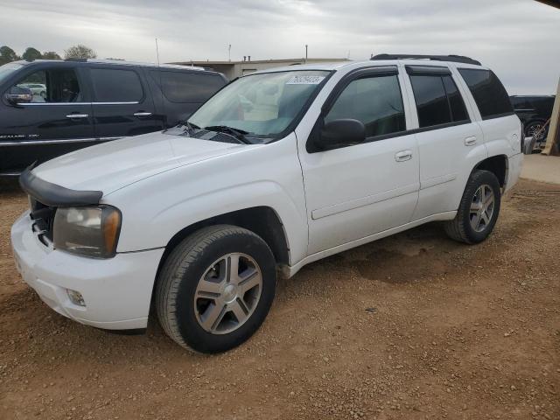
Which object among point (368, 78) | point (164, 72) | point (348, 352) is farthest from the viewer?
point (164, 72)

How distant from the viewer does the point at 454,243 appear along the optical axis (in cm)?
452

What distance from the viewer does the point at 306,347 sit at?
277 cm

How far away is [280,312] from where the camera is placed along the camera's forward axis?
10.5 ft

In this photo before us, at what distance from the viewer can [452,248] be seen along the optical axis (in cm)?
442

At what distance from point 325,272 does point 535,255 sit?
6.95 feet

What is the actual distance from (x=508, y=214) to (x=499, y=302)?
8.85 feet

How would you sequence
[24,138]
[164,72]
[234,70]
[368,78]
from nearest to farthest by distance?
1. [368,78]
2. [24,138]
3. [164,72]
4. [234,70]

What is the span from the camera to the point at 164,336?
9.52 feet

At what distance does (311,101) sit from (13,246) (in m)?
2.17

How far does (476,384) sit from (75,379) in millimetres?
2271

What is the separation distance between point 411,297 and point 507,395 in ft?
3.68

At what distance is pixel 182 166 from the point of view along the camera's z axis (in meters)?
2.48

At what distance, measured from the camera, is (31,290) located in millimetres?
3365

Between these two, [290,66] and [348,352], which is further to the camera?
[290,66]

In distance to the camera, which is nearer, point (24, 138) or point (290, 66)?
point (290, 66)

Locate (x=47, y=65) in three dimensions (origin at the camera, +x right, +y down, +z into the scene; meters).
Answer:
(-3.24, -2.02, 6.05)

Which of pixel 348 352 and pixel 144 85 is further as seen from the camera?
pixel 144 85

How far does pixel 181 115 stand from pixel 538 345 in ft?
19.2

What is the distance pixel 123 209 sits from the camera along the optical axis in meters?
2.23

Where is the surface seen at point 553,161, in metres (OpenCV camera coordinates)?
(6.23, -1.11, 9.90)

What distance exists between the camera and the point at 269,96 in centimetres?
334

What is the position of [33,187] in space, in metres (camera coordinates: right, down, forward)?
(-1.47, -0.13, 2.60)
